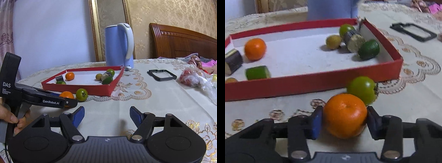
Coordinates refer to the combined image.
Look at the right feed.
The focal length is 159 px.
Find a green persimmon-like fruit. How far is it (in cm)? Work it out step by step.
Location: (363, 88)
Endpoints: (351, 80), (376, 97)
Apparent size = √((376 − 351)² + (97 − 80)²) = 30 px
Physical size ≈ 3.6 cm
Depth = focal length × physical size / apparent size = 159 × 3.6 / 30 = 19.1 cm
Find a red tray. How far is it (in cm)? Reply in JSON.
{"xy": [299, 85], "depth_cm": 18.8}
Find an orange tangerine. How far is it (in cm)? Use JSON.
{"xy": [345, 116], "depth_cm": 12.5}
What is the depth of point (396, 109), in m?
0.18
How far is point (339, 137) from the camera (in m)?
0.13
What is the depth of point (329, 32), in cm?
35.3
